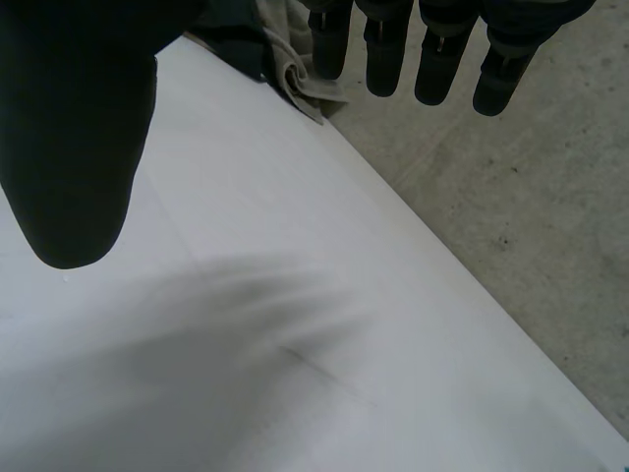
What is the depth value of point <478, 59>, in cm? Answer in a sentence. The distance between the camera and point <478, 59> comes out to 65.7 centimetres.
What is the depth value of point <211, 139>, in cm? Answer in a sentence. The distance between the camera and point <211, 139> comes out to 37.8 centimetres.
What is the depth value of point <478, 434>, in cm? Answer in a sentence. The distance between the camera and point <478, 434> comes out to 30.0 centimetres.
